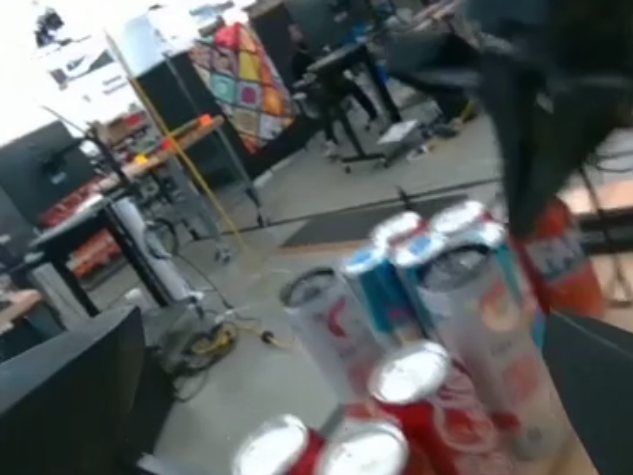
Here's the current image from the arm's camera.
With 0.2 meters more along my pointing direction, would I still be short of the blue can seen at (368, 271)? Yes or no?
yes
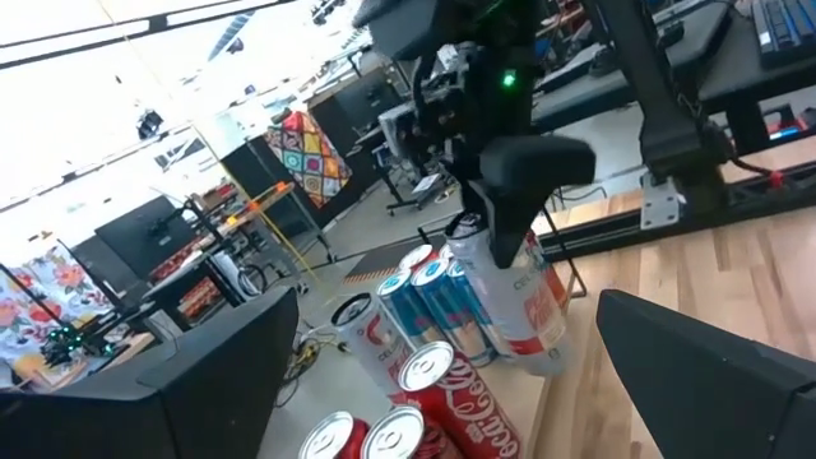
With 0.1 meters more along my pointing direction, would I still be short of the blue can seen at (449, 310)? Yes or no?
yes
